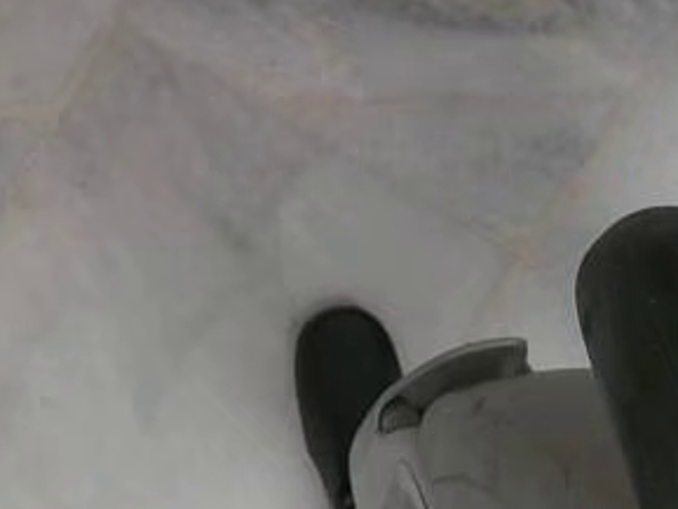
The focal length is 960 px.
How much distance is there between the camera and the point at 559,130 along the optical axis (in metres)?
0.628

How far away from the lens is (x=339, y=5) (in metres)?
0.612

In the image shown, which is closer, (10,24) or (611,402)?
(611,402)

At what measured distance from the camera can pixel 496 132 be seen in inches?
24.56

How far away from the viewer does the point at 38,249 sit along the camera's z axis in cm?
59.9

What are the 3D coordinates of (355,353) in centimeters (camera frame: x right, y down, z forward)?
(0.9, 6.0, 59.2)

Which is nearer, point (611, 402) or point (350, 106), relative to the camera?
point (611, 402)

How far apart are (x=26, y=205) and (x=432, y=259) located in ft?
0.865

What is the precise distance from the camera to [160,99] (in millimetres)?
603

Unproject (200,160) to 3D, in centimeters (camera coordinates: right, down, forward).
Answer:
(-8.9, -6.1, 60.7)

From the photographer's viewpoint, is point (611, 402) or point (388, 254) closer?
point (611, 402)

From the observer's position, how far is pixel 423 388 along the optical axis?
1.118 ft

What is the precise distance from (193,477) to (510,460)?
42.9 centimetres

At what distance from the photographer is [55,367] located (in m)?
0.603

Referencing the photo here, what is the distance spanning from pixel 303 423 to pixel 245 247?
0.385 ft

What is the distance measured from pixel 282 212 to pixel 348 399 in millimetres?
126

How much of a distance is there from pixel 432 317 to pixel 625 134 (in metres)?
0.170

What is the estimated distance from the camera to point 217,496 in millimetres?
618

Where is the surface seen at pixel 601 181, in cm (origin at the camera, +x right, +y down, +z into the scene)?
(16.6, -4.7, 63.1)

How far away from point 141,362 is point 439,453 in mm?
377

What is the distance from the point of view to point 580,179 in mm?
630
